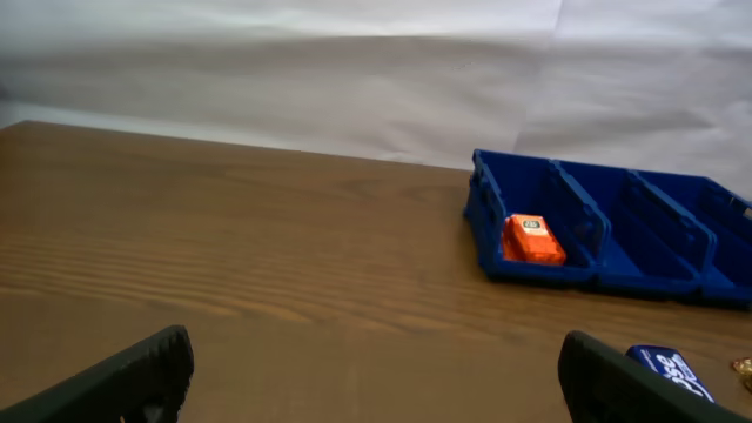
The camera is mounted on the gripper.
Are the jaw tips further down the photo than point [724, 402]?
No.
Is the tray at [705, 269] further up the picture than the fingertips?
Yes.
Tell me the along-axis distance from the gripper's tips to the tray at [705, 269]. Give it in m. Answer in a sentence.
That'd be 0.241 metres.
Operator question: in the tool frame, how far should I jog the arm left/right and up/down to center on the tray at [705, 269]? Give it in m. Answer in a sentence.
Shift 0.301 metres right and 0.132 metres down.
